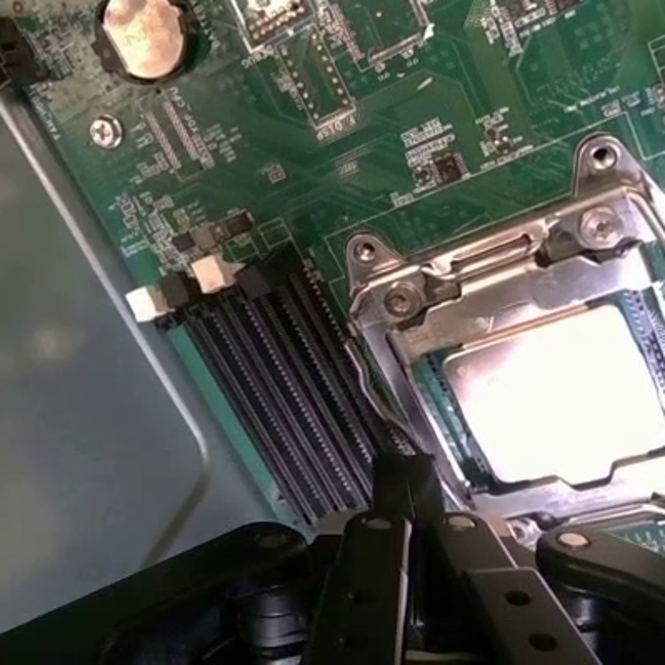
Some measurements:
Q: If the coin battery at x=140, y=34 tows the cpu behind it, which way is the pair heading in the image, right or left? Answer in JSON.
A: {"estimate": "left"}
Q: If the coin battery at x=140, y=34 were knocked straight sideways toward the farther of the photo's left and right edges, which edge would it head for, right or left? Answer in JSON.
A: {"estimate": "right"}
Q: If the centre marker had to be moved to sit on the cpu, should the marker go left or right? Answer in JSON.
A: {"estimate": "right"}
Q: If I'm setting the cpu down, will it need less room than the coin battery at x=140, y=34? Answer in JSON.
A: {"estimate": "no"}
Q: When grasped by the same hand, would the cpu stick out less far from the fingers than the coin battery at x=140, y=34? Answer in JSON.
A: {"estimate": "no"}
